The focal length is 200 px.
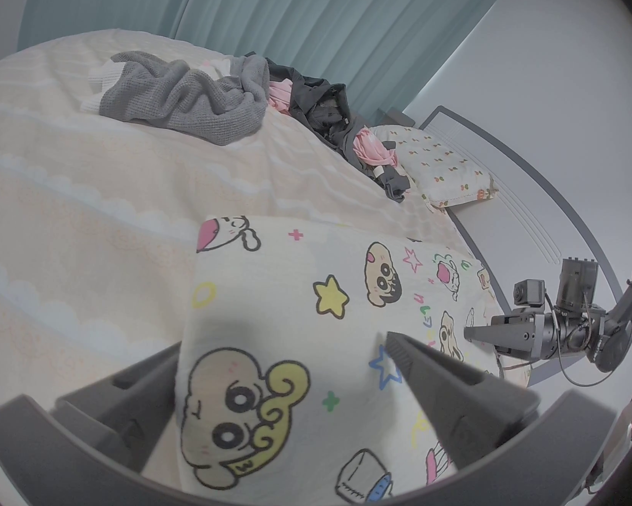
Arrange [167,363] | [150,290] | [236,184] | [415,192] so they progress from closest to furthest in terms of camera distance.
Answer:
[167,363]
[150,290]
[236,184]
[415,192]

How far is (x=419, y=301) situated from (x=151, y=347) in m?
0.164

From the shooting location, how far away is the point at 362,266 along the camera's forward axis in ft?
0.391

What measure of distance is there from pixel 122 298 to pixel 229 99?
0.245 metres

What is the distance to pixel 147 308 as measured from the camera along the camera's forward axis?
79 mm

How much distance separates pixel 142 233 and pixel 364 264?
0.460 feet

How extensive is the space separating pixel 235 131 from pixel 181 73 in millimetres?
106

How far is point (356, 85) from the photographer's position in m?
1.126

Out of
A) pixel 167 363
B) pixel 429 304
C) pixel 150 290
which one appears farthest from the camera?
pixel 429 304

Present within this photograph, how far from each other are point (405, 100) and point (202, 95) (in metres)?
1.702

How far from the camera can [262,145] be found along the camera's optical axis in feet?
0.761

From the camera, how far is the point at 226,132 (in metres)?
0.188

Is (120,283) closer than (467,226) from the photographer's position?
Yes

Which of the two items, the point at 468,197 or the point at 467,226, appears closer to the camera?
the point at 468,197

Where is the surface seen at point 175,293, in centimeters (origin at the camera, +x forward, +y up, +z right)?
(9.2, -2.4, -7.6)

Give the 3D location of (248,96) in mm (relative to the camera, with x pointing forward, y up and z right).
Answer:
(216, 216, -90)

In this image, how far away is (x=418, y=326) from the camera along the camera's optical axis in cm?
11.9

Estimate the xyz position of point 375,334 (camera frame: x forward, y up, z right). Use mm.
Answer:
(101, -43, 32)

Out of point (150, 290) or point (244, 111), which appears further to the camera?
point (244, 111)

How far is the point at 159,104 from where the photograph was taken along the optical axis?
0.131m

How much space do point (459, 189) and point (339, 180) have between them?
679 mm

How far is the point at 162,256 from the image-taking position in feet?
0.319

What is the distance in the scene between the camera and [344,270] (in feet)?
0.357
